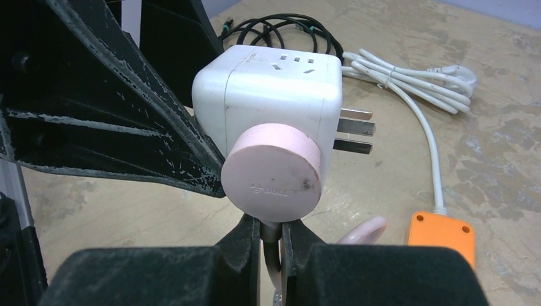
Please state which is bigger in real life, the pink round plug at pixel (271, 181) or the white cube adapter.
The white cube adapter.
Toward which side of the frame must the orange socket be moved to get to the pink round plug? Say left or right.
Left.
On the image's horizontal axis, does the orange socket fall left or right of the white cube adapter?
Right.
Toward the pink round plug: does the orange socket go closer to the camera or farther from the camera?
Closer.
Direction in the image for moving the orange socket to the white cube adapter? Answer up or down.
Up.
